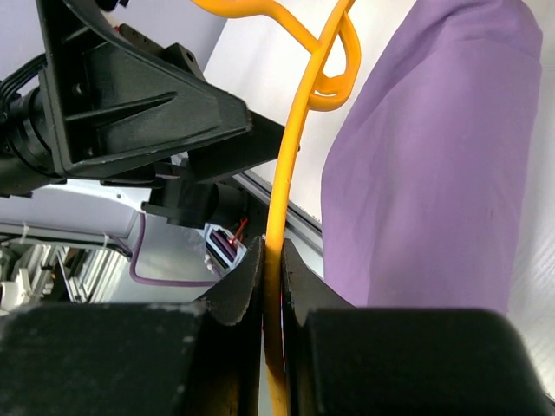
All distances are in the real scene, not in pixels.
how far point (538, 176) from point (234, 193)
~356 millimeters
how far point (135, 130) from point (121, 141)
~9 millimeters
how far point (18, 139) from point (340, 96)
~186 millimeters
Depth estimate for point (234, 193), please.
~498 millimeters
